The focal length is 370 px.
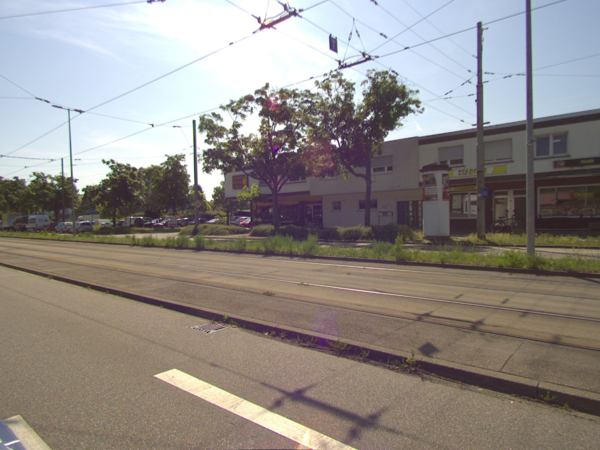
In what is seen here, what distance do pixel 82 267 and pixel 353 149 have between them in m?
16.1

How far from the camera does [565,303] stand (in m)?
6.31

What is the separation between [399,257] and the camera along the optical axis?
11306 mm

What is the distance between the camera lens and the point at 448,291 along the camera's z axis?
24.1ft

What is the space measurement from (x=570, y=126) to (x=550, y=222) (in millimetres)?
5773

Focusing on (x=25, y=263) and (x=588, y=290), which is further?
(x=25, y=263)

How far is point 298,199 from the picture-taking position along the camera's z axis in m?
38.1

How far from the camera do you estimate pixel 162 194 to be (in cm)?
4772

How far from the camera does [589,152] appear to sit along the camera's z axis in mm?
22444

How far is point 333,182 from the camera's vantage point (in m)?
32.9

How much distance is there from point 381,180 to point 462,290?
23526mm

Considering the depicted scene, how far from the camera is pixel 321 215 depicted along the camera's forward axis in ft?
122

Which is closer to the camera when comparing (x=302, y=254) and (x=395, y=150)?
(x=302, y=254)

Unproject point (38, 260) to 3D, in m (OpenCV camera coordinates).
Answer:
(-10.74, 1.43, 14.79)

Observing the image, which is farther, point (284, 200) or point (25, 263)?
point (284, 200)

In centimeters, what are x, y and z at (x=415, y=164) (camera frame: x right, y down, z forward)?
(859, -439, 2845)

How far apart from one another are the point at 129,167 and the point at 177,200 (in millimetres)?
7202

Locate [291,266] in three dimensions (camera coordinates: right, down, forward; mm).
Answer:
(-279, 1234, 11483)

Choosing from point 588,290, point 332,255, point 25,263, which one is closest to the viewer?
point 588,290

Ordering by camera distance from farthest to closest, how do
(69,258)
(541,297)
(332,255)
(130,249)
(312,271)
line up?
(130,249) → (69,258) → (332,255) → (312,271) → (541,297)

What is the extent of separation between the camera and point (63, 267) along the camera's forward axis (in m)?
12.5

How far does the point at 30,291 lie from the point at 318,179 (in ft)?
89.5

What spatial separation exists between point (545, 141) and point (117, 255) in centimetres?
2984
